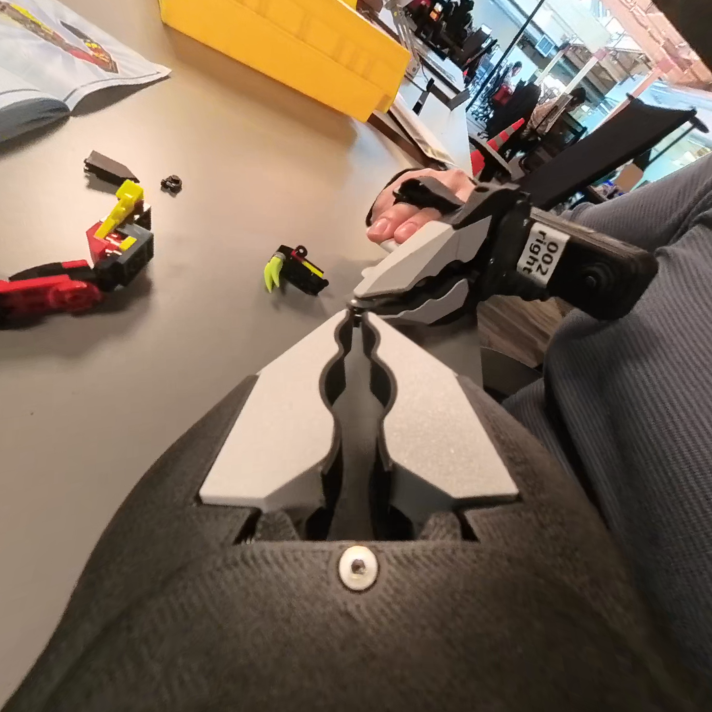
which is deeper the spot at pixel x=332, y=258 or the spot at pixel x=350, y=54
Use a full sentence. Comparing the spot at pixel x=350, y=54 and the spot at pixel x=332, y=258, the more distant object is the spot at pixel x=350, y=54.
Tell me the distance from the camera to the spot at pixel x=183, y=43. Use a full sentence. The spot at pixel x=183, y=43 has a depth from the camera of 33.1 cm.
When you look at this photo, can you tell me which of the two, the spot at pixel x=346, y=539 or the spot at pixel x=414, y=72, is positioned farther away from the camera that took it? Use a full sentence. For the spot at pixel x=346, y=539 versus the spot at pixel x=414, y=72, the deeper object is the spot at pixel x=414, y=72.
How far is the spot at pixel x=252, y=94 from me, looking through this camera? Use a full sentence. The distance between the lens and the spot at pixel x=252, y=94 is 35.1 cm.
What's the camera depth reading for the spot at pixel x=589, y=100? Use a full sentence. Seen from the camera, the spot at pixel x=589, y=100 lies at a depth of 460.6 cm.
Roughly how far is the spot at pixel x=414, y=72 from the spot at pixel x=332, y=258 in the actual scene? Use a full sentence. The segment joining the spot at pixel x=414, y=72 and the spot at pixel x=332, y=258 has a length of 106.8 cm.
